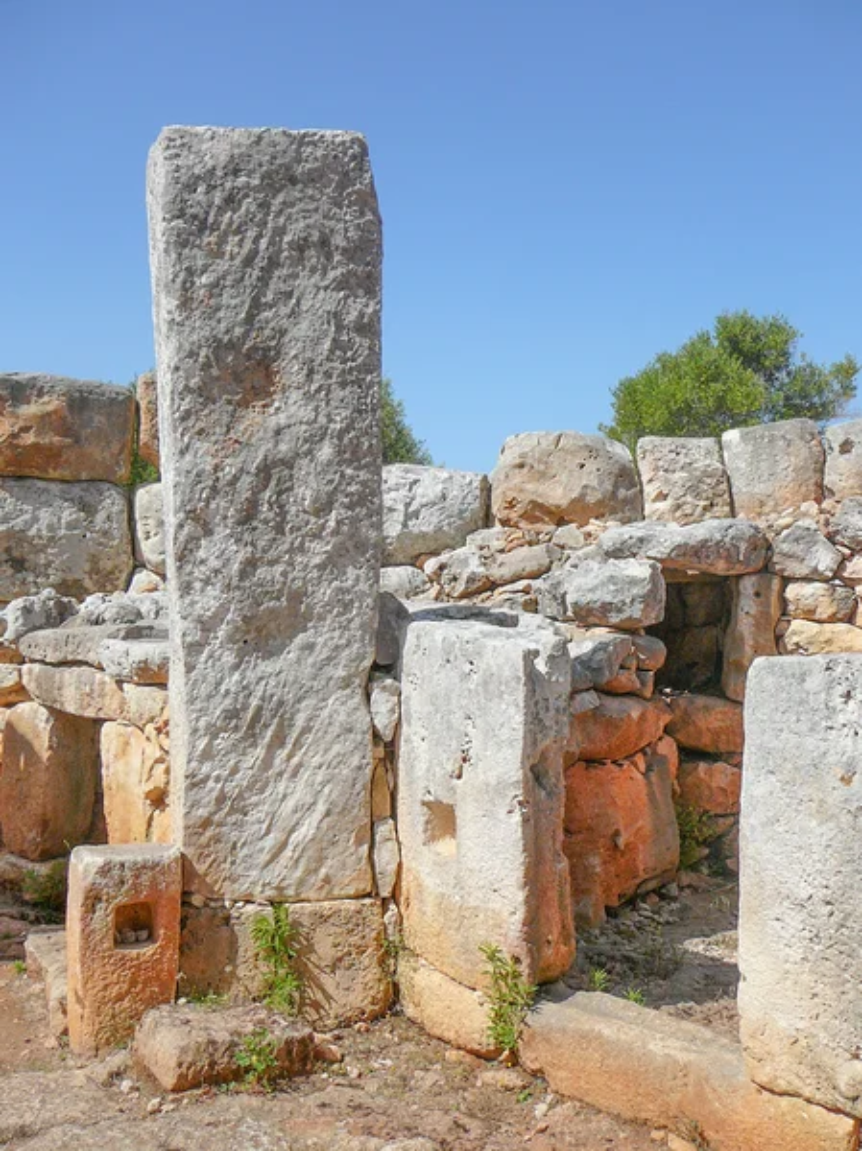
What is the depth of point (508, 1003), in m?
4.094
